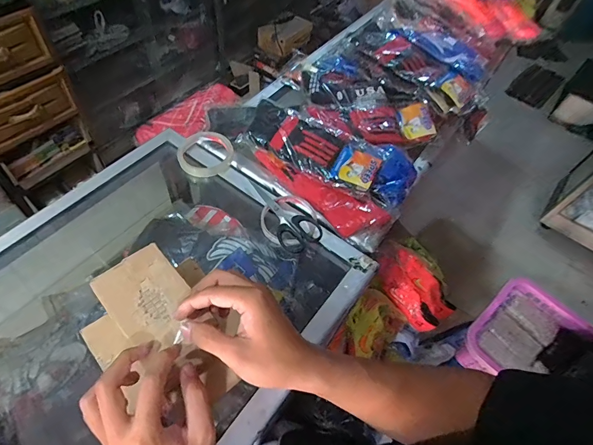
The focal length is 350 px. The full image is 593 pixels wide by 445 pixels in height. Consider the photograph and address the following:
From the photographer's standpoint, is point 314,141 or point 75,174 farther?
point 75,174

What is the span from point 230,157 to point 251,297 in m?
0.341

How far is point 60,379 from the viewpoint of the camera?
1.633 feet

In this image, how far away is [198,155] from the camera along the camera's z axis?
0.613 m

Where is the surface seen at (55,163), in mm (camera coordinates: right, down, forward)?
(-1092, -267, 1505)

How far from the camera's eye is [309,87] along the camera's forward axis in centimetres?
70.0

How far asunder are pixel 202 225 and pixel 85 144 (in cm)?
129.8

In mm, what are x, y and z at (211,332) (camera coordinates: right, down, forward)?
(-80, 103, 324)

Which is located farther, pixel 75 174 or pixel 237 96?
pixel 237 96

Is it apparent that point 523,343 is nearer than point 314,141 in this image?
No

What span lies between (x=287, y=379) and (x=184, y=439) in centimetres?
10.4

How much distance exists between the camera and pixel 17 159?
4.384 feet

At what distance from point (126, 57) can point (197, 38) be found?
0.457 metres

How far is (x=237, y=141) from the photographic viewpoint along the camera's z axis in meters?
0.620

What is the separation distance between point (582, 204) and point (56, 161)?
247.1 cm

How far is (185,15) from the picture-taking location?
74.56 inches

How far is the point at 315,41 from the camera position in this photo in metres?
2.578

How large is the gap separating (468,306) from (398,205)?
1.229 meters

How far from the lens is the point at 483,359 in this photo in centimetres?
93.8

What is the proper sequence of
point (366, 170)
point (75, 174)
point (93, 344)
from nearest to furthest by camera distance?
point (93, 344) < point (366, 170) < point (75, 174)

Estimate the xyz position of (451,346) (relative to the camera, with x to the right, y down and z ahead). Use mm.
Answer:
(592, 480, 1423)

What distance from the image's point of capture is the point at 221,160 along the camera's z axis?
2.007 ft

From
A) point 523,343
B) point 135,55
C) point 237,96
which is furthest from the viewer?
point 237,96
